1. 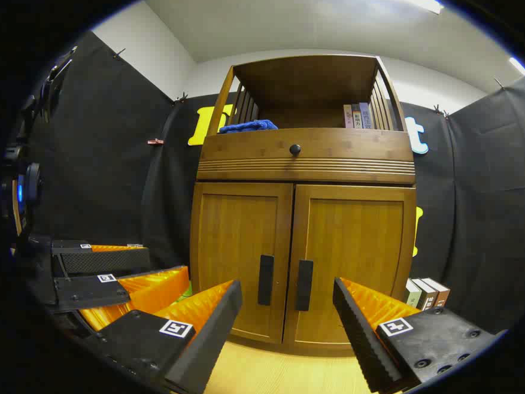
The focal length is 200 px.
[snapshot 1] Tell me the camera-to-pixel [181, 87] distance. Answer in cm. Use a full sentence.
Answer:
The estimated depth of pixel [181, 87] from the camera is 172.7 cm.
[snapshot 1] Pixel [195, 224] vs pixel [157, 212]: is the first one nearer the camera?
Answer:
yes
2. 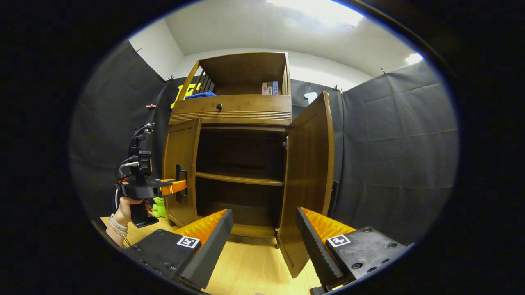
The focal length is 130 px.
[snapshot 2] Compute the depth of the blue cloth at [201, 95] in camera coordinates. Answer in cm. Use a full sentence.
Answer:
The blue cloth at [201, 95] is at a depth of 56.7 cm.
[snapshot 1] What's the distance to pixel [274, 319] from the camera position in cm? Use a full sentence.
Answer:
The distance from the camera to pixel [274, 319] is 40.5 cm.
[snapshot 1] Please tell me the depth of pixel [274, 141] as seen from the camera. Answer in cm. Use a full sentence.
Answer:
The range from the camera to pixel [274, 141] is 46.6 cm.
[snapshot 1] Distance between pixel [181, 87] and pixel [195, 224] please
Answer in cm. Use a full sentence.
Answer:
In the real scene, pixel [181, 87] and pixel [195, 224] are separated by 207.8 cm, point to point.
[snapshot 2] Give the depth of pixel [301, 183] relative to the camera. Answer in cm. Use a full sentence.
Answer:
Pixel [301, 183] has a depth from the camera of 28.7 cm.
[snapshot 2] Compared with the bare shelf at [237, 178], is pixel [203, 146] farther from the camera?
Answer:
yes
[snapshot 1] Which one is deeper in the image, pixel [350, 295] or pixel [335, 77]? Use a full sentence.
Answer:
Out of pixel [335, 77] and pixel [350, 295], the one further from the camera is pixel [335, 77].
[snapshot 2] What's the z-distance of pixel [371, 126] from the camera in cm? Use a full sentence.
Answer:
Relative to the camera, pixel [371, 126] sits at a depth of 76.0 cm.
